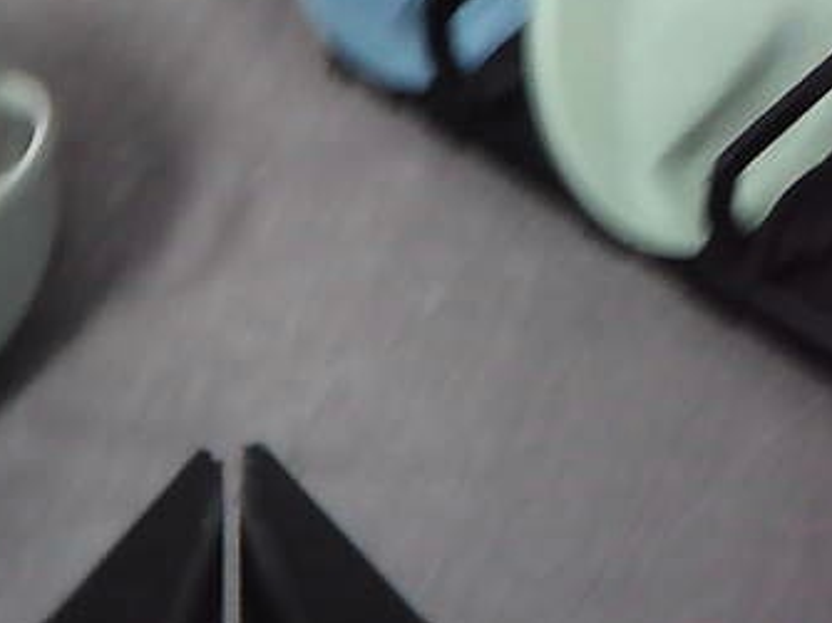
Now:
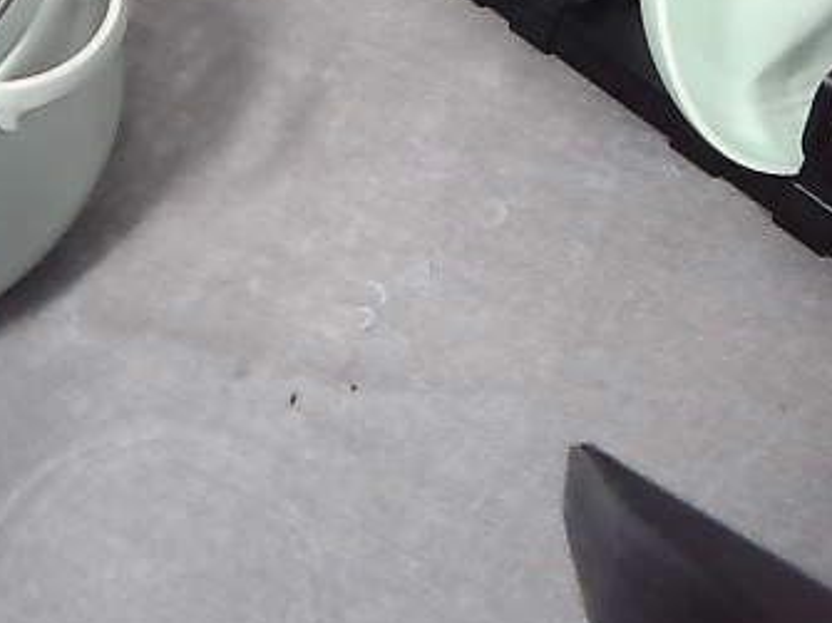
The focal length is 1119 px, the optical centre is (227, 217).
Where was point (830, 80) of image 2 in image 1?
[719, 165]
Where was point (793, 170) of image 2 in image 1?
[693, 252]
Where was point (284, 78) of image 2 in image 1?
[216, 185]
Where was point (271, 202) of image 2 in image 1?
[209, 306]
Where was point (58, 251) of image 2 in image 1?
[1, 368]
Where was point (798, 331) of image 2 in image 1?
[718, 398]
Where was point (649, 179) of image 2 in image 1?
[566, 262]
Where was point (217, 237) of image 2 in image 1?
[157, 343]
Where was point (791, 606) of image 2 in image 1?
on the gripper
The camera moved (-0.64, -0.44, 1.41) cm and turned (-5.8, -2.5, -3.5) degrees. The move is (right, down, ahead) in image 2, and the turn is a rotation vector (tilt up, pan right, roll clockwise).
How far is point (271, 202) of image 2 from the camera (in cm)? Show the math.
Same point in image 1: (209, 306)
Lens distortion: small
Corrected for the turn = (209, 306) rotated by (5.8, 2.5, 3.5) degrees = (256, 193)
Parallax in x = 256 − 271 = -15 px
Pixels from centre = 256 − 227 = 29 px
Depth = (focal length × move right − pixels from centre × move ahead) / parallax = (1119 × (-0.64) − 29 × 1.41) / (-15) = (-716.16 − 40.89) / (-15) = -757.05 / (-15) = 50.5 cm
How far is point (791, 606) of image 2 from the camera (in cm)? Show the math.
Same point in image 1: it moves with the camera, so can't triangulate
Estimated depth ≈ 9.0 cm
